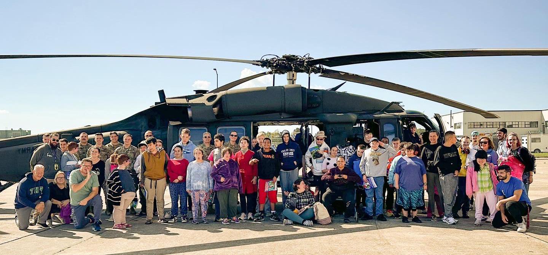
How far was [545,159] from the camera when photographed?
33.3 meters

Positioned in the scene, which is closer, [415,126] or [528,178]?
[528,178]

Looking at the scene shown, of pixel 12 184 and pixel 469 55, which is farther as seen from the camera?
pixel 12 184

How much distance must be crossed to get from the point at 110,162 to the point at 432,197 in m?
6.85

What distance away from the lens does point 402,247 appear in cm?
567

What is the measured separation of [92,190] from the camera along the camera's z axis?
25.0ft

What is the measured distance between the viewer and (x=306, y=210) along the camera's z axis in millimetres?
7539

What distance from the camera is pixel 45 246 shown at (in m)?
6.02

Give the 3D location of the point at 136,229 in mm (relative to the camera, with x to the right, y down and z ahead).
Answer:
(-2530, 1883, 7203)

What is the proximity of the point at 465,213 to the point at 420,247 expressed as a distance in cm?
325

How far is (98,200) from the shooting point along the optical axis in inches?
297

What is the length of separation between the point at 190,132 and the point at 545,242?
7.56m

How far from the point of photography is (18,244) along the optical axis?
6211 mm

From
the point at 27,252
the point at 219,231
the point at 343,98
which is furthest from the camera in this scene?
the point at 343,98

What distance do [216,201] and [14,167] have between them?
18.8 ft

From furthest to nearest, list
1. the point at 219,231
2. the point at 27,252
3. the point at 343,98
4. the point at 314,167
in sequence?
the point at 343,98
the point at 314,167
the point at 219,231
the point at 27,252

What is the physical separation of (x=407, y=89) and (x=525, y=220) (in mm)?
3770

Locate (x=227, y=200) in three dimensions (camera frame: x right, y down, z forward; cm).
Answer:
(-93, 147, 785)

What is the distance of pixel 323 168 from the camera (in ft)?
27.7

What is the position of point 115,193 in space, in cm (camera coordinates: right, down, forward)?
(-298, 123, 734)

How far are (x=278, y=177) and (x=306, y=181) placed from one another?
1188 mm

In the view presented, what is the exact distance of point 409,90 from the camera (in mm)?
9336

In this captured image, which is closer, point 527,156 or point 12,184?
point 527,156
